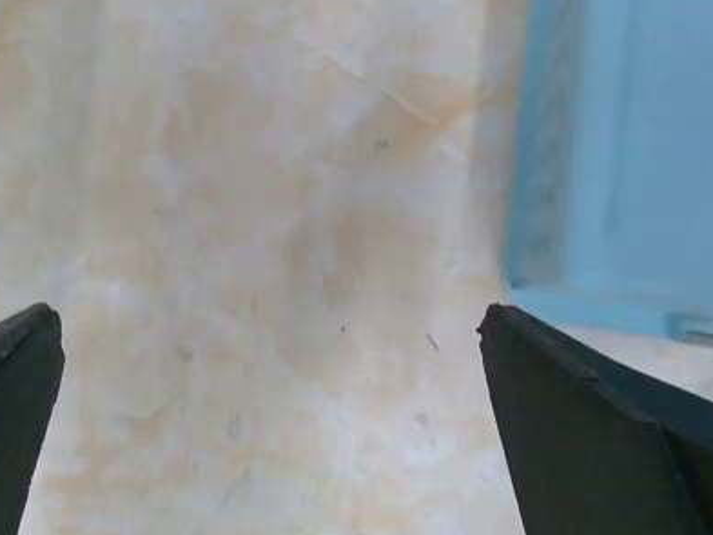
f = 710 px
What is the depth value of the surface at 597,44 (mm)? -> 201 mm
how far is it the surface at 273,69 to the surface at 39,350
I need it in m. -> 0.197 m
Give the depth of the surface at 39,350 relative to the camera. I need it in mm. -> 131 mm
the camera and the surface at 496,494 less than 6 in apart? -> no
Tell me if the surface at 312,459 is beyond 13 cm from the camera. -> yes
